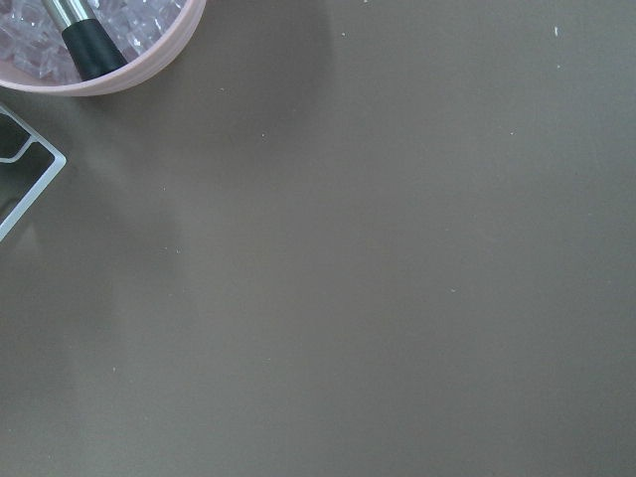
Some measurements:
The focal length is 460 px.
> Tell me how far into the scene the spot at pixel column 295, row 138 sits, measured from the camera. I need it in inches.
about 14.6 inches
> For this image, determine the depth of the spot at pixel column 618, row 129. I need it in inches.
about 14.7 inches
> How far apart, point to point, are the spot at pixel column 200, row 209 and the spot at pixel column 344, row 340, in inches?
about 6.2 inches
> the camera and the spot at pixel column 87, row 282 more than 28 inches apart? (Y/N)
N
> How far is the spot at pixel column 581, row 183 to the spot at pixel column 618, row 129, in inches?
about 2.1 inches
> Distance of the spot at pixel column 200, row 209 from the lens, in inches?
about 14.7 inches
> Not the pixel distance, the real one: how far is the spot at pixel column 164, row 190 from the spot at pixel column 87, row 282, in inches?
about 3.8 inches
